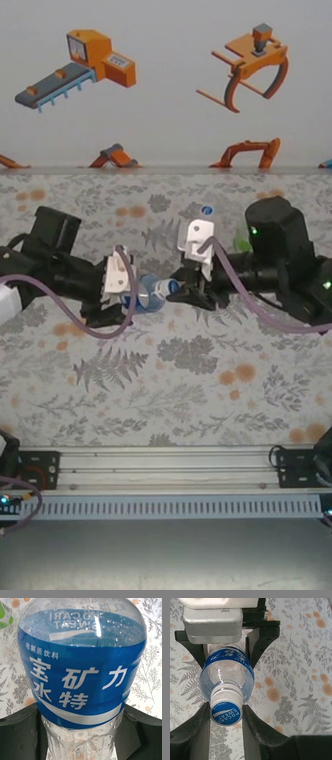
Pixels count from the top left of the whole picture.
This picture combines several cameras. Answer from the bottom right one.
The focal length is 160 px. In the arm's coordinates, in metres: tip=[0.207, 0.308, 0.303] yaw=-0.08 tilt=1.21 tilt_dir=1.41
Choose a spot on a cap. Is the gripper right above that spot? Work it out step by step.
Cap: at (226, 708)
Going straight down, the gripper lands at: (227, 707)
Gap right in the picture ≈ -0.003 m
Gap up in the picture ≈ -0.003 m
Picture right, in the arm's axes = (cos(yaw), sin(yaw)) = (cos(-0.08), sin(-0.08)) = (0.997, -0.080)
Picture up, in the arm's axes = (-sin(yaw), cos(yaw)) = (0.080, 0.997)
Move = gap right × picture right + gap up × picture up = -0.003 × (0.997, -0.080) + (-0.003) × (0.080, 0.997) = (-0.003, -0.003) m
Goal = tip + move = (0.207, 0.308) + (-0.003, -0.003) = (0.204, 0.305) m
Length of the move = √((-0.003)² + (-0.003)²) = 0.004 m
Lined up (within 0.02 m)? 0.004 < 0.02, so yes
